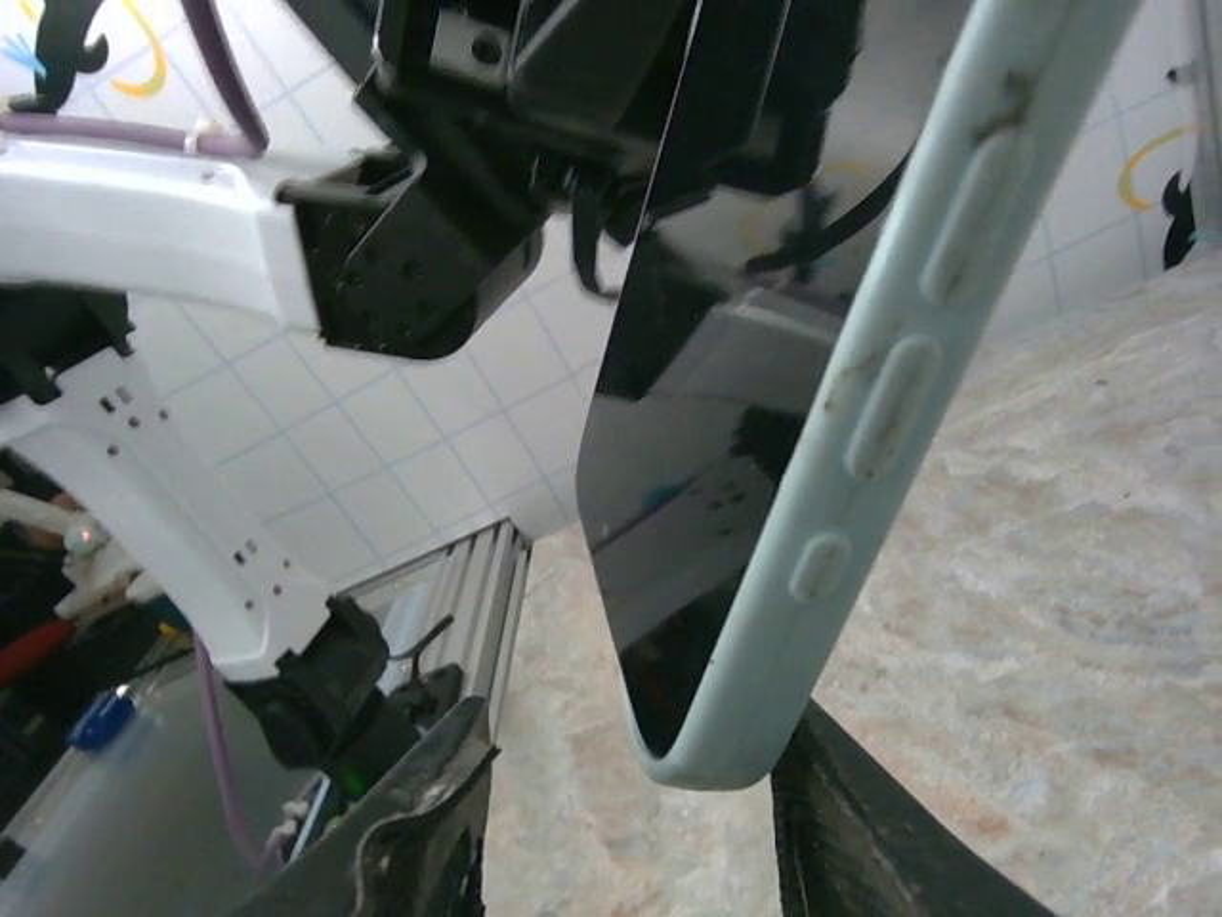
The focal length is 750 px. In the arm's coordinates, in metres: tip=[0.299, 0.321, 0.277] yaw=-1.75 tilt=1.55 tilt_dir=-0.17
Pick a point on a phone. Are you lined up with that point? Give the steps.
Phone: pixel (707, 363)
Where the gripper would land if lowered straight down: below the picture
Gap right in the picture ≈ 0.027 m
Gap up in the picture ≈ 0.010 m
Picture right, in the arm's axes = (cos(yaw), sin(yaw)) = (cos(-1.75), sin(-1.75)) = (-0.178, -0.984)
Picture up, in the arm's axes = (-sin(yaw), cos(yaw)) = (0.984, -0.178)
Move = gap right * picture right + gap up * picture up = 0.027 * (-0.178, -0.984) + 0.010 * (0.984, -0.178) = (0.005, -0.028) m
Target = tip + move = (0.299, 0.321) + (0.005, -0.028) = (0.304, 0.293) m
Distance to move = sqrt(0.005^2 + (-0.028)^2) = 0.028 m
Lined up (within 0.02 m)? 0.028 >= 0.02, so no
